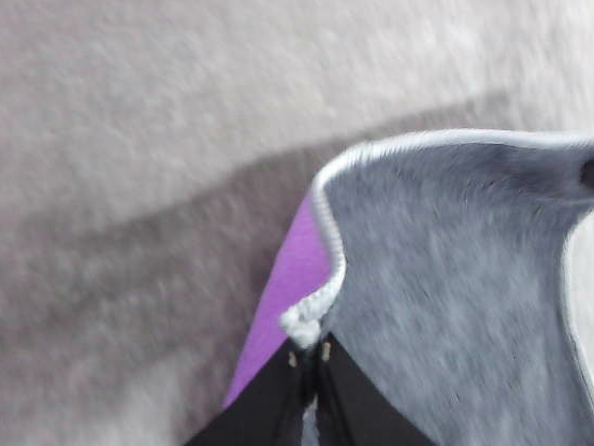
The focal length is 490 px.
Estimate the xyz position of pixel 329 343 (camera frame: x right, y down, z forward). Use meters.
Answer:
(0.008, 0.028, 0.115)

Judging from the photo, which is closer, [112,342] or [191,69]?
[112,342]

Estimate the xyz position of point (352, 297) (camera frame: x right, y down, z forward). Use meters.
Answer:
(0.021, 0.027, 0.180)

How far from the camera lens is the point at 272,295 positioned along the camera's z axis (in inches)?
6.14

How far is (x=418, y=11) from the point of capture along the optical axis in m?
0.222

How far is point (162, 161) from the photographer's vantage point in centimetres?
13.9

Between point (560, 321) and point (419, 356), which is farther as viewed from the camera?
point (560, 321)

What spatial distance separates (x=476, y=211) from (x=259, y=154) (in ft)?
0.401

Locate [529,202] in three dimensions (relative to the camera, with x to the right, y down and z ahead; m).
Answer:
(0.119, -0.010, 0.249)

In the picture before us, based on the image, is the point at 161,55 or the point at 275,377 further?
the point at 161,55

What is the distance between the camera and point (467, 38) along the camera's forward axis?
24.5 centimetres

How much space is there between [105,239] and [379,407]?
0.081 meters

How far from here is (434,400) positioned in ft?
0.667

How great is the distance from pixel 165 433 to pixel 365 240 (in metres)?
0.096

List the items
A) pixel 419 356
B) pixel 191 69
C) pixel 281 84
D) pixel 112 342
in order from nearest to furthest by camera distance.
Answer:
pixel 112 342 → pixel 191 69 → pixel 281 84 → pixel 419 356

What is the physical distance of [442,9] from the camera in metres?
0.233

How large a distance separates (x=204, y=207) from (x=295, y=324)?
5.1 cm

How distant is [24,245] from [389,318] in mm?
128

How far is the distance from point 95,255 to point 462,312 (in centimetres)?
16.1

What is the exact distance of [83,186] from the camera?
0.125m

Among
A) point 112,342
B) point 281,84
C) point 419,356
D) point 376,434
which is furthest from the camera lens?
point 419,356

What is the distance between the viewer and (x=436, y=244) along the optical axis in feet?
0.696

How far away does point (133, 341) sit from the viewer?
130 millimetres
